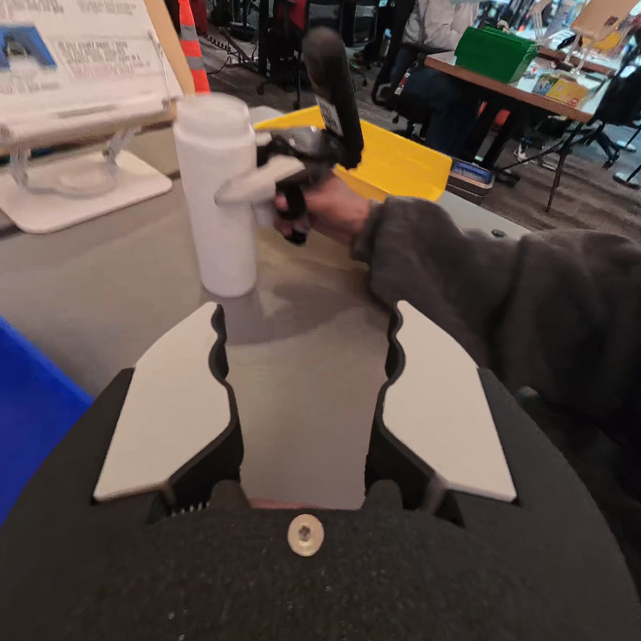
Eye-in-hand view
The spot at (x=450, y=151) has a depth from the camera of 79.4 inches.
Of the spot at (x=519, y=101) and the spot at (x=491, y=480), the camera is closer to the spot at (x=491, y=480).
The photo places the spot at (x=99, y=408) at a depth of 2.9 inches.
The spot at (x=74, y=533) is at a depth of 2.0 inches.
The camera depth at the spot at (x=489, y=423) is 2.9 inches.
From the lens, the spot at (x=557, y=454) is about 2.6 inches away.
